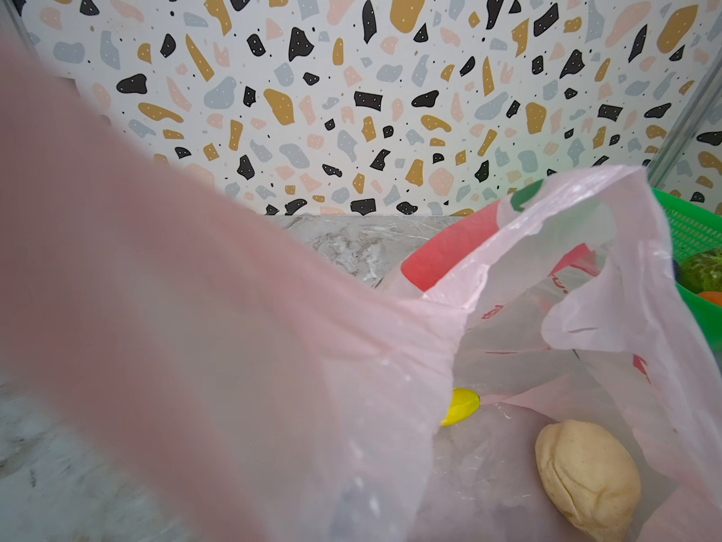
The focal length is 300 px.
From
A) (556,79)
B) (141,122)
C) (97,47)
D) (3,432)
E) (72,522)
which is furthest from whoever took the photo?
(556,79)

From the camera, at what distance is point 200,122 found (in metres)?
0.544

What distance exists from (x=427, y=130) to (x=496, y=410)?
493 millimetres

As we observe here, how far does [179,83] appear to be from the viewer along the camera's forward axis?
1.669 ft

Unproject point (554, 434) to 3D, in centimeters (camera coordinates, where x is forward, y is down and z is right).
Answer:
(26.2, 13.4, 16.9)

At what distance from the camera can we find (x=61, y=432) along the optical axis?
27.5cm

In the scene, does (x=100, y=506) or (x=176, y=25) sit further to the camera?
(x=176, y=25)

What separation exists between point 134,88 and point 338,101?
1.098ft

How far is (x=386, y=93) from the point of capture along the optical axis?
22.34 inches

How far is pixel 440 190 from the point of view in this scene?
27.08 inches

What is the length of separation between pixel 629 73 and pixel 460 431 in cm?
70.9

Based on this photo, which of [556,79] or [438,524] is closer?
[438,524]

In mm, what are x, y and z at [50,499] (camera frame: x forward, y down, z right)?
(235, 177, -257)

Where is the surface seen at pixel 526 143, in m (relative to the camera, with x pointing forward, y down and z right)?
(0.656, -0.248, 0.346)

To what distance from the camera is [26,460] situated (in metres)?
0.255

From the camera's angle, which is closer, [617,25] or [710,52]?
[617,25]

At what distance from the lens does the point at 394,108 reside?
0.582 m

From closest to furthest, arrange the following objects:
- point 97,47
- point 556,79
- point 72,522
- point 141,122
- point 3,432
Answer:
point 72,522, point 3,432, point 97,47, point 141,122, point 556,79

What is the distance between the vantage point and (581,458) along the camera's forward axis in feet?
0.805

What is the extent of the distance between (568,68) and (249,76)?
0.576 meters

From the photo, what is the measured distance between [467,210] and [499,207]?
2.164 ft

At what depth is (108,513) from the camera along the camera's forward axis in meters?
0.232

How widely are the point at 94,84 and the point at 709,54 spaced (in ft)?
3.562
